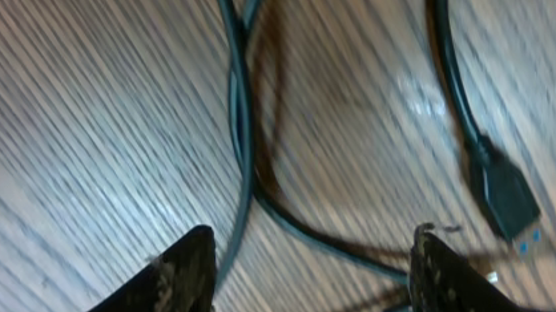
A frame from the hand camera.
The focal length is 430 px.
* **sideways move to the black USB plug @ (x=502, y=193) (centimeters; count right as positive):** +6.1
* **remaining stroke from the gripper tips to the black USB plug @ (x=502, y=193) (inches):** 1.7
